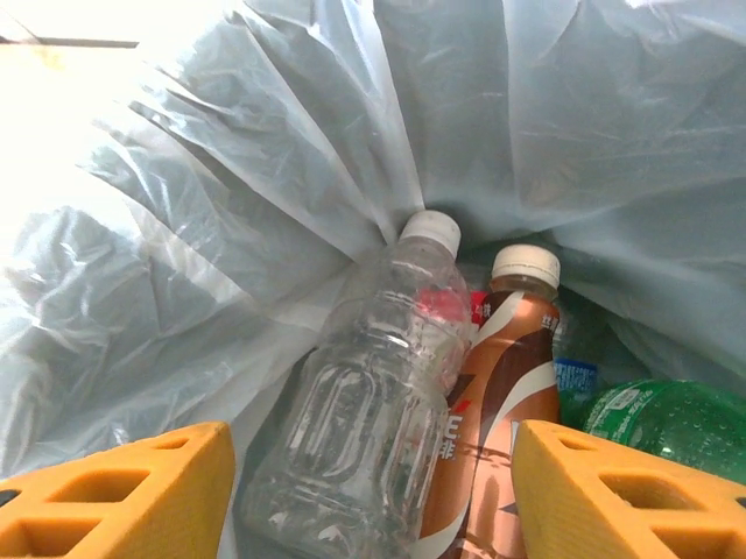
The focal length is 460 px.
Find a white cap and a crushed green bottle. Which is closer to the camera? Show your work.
White cap: pixel (532, 261), depth ≈ 22.2 cm
Crushed green bottle: pixel (690, 424), depth ≈ 14.1 cm
Compare the depths: 14.1 < 22.2
Answer: crushed green bottle
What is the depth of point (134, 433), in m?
0.117
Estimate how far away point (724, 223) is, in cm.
14.3
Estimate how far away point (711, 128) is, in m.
0.120
